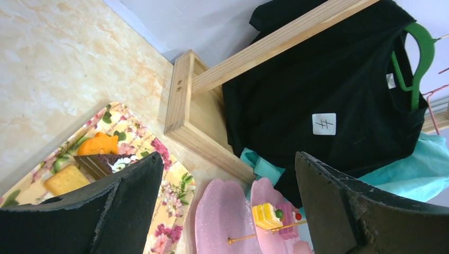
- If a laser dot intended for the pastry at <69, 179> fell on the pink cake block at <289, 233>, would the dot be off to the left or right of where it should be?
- right
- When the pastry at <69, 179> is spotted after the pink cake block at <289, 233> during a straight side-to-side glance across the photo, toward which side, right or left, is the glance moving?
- left
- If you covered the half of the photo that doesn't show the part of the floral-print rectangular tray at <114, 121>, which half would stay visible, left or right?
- left
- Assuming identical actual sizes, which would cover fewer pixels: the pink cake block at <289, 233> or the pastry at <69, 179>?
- the pink cake block
